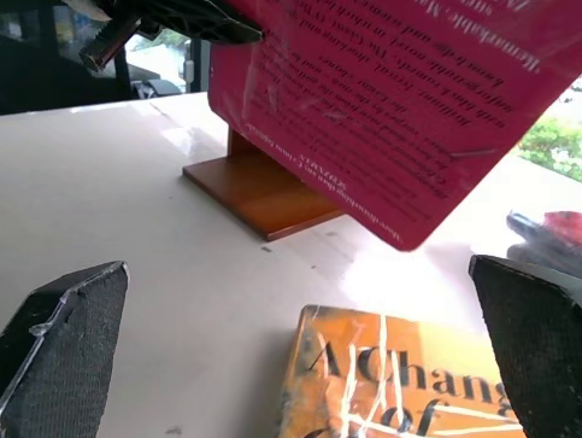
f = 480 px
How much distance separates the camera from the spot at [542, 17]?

about 7.1in

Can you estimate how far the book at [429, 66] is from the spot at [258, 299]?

about 7.9in

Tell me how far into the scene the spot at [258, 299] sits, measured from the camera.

about 13.6in

